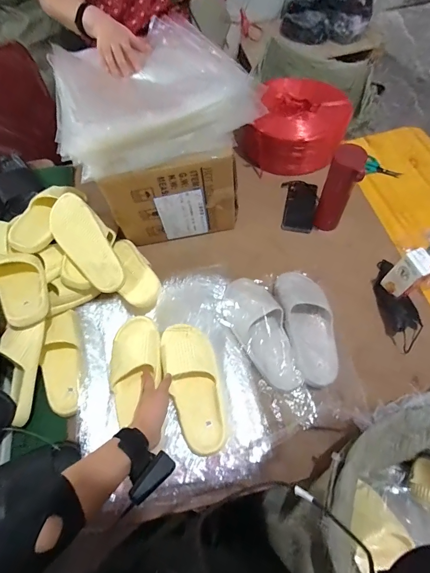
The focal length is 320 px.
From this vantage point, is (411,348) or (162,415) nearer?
(162,415)

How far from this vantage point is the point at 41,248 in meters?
0.741

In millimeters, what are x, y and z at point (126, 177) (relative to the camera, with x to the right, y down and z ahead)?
(-173, -213, 636)

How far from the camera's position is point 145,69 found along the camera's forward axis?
710mm

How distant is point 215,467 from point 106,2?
108.5 cm

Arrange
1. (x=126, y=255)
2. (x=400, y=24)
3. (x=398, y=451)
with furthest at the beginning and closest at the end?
(x=400, y=24)
(x=126, y=255)
(x=398, y=451)

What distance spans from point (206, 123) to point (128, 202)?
0.745 feet

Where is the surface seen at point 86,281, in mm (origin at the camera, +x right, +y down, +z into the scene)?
(-288, -10, 727)

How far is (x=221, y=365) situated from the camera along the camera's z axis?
26.54 inches

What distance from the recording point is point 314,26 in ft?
6.177

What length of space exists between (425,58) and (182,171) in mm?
1983

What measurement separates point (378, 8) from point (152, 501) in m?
2.936

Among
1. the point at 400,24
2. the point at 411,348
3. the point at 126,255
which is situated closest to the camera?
the point at 411,348

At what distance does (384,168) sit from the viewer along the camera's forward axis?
90.0 cm

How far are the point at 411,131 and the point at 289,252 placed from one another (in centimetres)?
50.7

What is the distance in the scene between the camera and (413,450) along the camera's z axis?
1.883 feet

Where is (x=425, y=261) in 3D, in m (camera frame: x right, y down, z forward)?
(0.397, -0.047, 0.613)

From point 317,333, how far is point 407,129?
67.1 cm

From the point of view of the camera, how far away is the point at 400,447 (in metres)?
0.576

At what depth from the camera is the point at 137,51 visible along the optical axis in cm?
73.1

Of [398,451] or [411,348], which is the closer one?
[398,451]

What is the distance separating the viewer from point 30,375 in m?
0.624

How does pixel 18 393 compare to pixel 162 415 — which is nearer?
pixel 162 415
